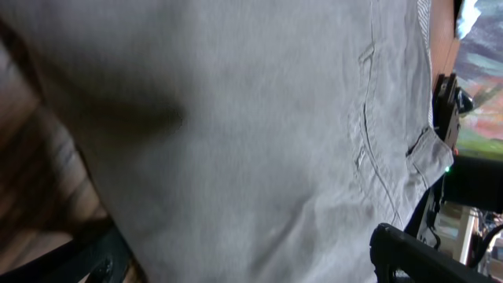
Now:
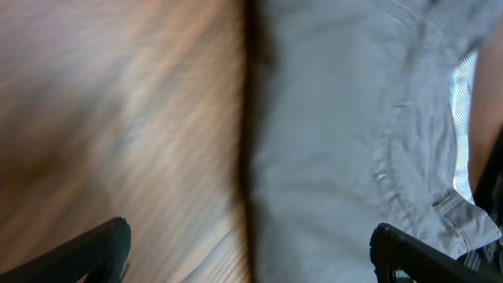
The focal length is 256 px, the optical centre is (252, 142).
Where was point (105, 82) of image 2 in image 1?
out of view
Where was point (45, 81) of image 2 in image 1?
out of view
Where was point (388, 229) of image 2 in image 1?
on the gripper
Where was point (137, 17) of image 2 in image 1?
out of view
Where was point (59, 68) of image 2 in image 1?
out of view
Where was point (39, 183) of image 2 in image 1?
out of view
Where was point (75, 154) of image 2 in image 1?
out of view
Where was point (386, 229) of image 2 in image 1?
on the gripper
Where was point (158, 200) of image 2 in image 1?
out of view
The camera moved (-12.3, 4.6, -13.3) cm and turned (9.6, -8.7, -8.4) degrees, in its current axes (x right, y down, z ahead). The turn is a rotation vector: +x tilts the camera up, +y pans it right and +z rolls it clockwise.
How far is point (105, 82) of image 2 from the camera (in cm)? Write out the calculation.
Same point in image 1: out of view, so can't triangulate
Depth ~ 12.9 cm
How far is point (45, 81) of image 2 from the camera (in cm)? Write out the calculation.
Same point in image 1: out of view, so can't triangulate
Depth ~ 11.6 cm
